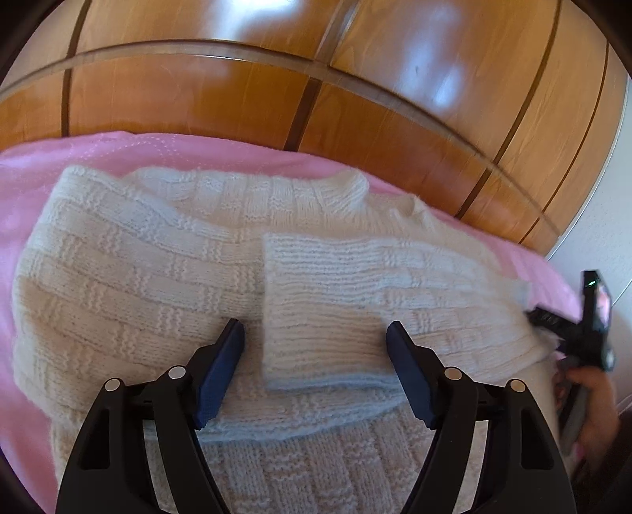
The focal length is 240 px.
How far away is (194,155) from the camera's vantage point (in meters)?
0.23

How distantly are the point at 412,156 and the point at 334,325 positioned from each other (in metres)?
0.34

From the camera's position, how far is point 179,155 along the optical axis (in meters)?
0.22

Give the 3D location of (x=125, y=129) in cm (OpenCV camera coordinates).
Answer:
(-25.6, -17.7, 21.9)

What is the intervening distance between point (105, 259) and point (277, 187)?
137 millimetres

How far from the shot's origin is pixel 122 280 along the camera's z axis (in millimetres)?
86

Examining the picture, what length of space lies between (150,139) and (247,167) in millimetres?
134

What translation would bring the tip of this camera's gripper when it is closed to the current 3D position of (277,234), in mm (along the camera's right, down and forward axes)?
(-22, -50, 11)

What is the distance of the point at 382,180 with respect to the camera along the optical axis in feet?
1.22

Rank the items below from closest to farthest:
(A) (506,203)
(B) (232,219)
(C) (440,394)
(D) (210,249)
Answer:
(C) (440,394) < (D) (210,249) < (B) (232,219) < (A) (506,203)

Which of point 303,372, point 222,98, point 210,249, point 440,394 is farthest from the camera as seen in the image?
point 222,98

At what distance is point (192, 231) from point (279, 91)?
9.03 inches

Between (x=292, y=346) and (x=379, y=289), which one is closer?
(x=292, y=346)

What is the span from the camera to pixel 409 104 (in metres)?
0.28

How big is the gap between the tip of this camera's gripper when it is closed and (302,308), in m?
0.02

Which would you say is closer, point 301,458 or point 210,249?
point 301,458

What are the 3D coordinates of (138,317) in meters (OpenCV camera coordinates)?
(-0.077, 0.025, 0.085)

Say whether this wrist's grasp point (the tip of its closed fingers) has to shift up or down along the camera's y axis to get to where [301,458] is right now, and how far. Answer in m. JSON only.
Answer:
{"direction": "down", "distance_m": 0.048}

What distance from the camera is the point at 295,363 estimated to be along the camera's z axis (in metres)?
0.10

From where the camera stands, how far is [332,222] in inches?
7.34

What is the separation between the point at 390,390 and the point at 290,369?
52 mm

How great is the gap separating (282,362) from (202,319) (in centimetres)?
4.1

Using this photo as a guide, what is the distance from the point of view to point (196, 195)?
14.7 centimetres

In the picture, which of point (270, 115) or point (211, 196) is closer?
point (211, 196)

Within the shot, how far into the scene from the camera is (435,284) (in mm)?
169

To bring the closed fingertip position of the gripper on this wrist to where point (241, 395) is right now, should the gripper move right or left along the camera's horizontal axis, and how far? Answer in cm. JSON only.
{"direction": "left", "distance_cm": 3.0}

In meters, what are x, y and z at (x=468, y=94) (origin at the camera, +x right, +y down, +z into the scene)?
(0.249, -0.270, 0.268)
